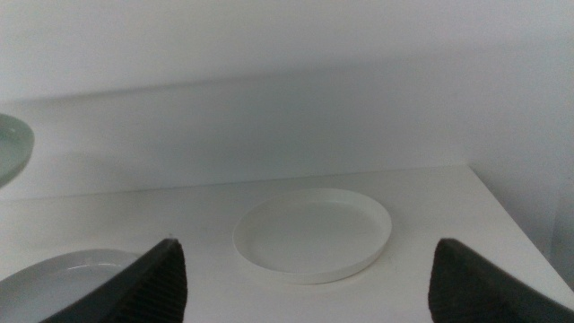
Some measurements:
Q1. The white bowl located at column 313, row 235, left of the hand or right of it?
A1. Right.

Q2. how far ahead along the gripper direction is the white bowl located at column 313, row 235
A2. About 320 mm.

